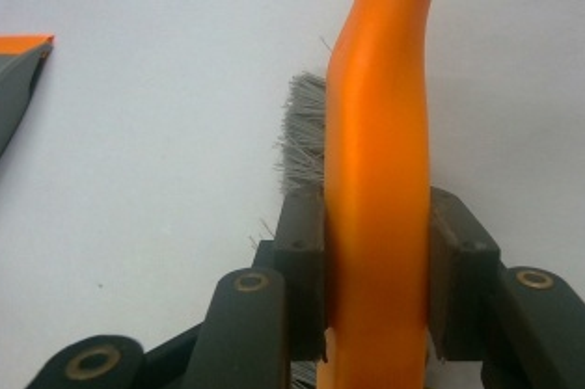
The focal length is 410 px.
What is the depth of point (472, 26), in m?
0.14
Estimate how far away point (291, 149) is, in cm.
15.4
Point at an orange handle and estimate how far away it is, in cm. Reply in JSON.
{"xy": [369, 376], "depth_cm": 8.3}
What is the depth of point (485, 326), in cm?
7.7
